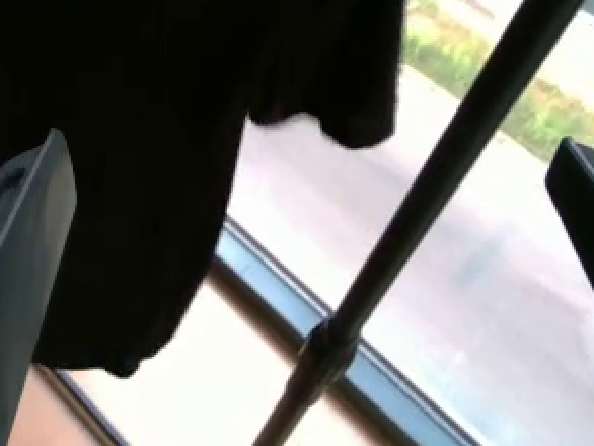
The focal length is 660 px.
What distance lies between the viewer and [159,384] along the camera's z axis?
1216mm

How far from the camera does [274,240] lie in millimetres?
1312

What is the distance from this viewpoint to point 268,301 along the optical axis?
1277mm

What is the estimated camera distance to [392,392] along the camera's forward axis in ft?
4.251

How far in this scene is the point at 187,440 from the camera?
116.9cm

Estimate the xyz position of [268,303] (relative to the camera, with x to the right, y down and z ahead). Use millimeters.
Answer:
(-61, 156, 1279)

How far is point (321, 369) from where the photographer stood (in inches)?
17.30

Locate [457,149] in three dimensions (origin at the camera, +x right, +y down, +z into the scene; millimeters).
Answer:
(72, -34, 301)

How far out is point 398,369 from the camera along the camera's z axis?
4.297 feet

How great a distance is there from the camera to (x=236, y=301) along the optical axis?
1352 mm

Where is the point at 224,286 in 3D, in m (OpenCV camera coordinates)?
(-0.157, 0.132, 1.350)

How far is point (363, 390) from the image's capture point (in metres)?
1.279

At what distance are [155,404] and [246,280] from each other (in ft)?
0.948
